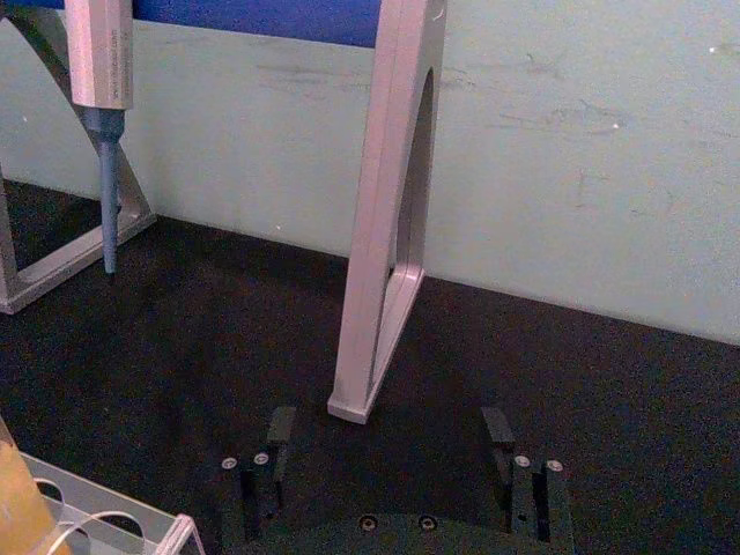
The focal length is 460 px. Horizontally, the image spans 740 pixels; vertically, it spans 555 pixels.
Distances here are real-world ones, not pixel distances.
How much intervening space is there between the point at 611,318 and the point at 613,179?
12.1 centimetres

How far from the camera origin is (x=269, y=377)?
0.309 metres

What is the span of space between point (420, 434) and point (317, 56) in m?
0.285

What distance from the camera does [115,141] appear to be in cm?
25.2

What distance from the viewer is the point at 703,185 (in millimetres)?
320

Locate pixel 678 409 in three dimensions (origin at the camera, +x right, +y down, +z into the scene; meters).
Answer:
(0.212, 0.090, 0.307)

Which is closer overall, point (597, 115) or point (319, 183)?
point (597, 115)

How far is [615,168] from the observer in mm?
330

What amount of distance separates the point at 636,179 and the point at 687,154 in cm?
3.4

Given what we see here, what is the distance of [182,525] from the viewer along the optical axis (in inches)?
6.15

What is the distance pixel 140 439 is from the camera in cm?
26.4

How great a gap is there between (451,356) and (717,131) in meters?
0.234

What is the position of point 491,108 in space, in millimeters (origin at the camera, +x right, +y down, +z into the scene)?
(91, -124, 331)

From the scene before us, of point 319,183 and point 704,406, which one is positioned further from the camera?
point 319,183

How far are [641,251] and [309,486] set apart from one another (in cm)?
30.2

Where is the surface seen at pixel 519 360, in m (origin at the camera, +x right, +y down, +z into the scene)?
(0.113, 0.061, 0.337)

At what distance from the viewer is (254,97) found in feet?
1.252

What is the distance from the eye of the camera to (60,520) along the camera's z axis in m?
0.161

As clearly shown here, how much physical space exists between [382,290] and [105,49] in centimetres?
18.6

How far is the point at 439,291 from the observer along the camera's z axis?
15.70 inches
